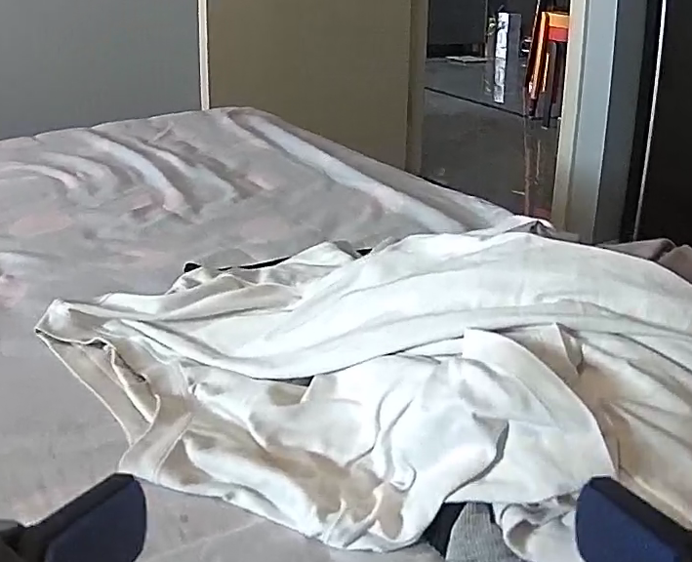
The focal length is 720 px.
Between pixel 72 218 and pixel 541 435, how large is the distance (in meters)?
0.65

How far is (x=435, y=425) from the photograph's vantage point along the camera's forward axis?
0.39m

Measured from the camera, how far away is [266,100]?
2088mm

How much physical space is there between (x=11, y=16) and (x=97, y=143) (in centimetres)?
92.8

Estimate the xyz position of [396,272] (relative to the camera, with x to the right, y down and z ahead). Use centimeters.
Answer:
(3.6, -0.6, 52.4)

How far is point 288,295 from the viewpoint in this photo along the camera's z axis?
1.906 ft

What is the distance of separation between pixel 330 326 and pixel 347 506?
140 mm

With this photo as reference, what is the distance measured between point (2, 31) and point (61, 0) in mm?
184

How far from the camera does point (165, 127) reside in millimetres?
1259

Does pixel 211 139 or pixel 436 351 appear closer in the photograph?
pixel 436 351

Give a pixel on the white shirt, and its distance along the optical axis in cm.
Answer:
(427, 356), 43.4 cm

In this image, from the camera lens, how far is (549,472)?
33.5 cm

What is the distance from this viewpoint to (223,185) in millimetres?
919

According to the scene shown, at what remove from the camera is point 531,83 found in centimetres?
355.1

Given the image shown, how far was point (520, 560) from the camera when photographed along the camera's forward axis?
1.130 feet

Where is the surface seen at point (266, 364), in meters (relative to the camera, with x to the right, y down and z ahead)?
(-0.055, 0.058, 0.508)

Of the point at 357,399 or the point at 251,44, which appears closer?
the point at 357,399

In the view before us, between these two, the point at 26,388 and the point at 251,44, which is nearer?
the point at 26,388
